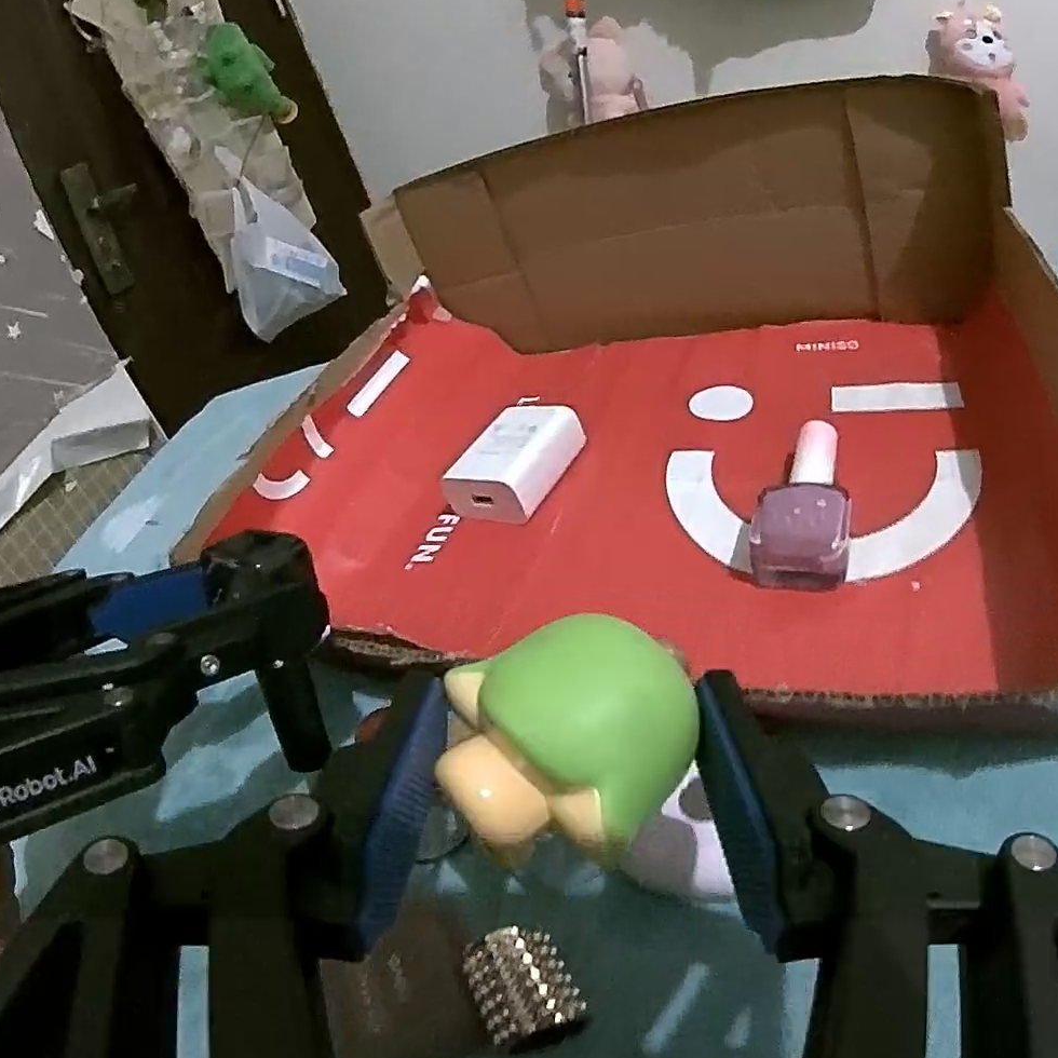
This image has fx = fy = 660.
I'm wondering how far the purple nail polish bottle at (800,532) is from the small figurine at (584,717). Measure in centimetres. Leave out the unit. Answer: 14.1
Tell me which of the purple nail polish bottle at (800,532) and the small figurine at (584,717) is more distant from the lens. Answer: purple nail polish bottle
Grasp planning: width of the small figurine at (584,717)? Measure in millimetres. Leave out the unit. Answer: 43
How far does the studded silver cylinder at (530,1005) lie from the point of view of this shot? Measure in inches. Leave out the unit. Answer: 4.9
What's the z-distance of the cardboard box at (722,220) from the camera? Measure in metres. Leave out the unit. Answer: 0.326
